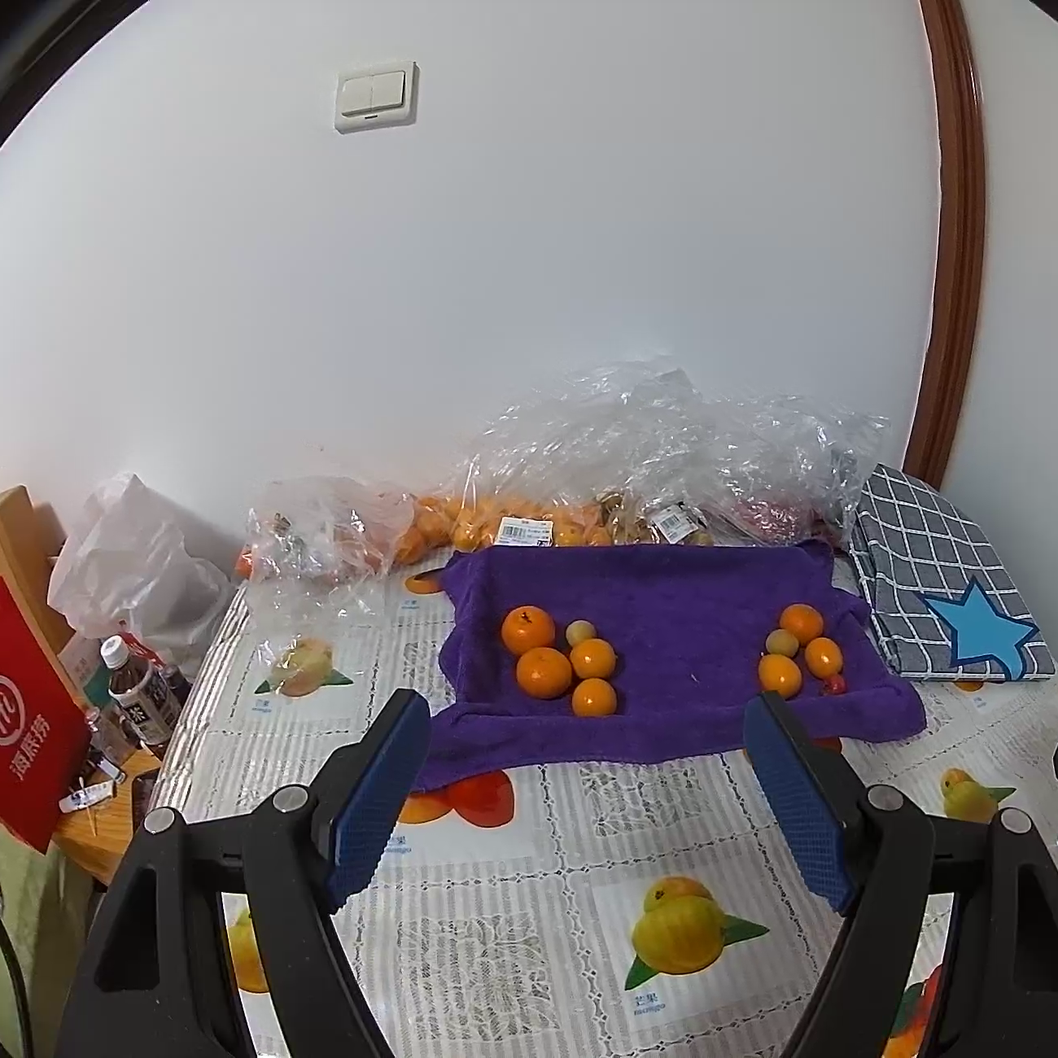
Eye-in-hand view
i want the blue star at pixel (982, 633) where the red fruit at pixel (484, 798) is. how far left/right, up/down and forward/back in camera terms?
left by 47.5 centimetres, down by 7.7 centimetres, back by 10.7 centimetres
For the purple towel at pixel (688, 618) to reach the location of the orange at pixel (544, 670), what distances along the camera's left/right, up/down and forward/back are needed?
left by 12.1 centimetres, down by 2.6 centimetres, back by 9.3 centimetres
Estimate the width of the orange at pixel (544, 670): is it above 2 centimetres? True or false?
true
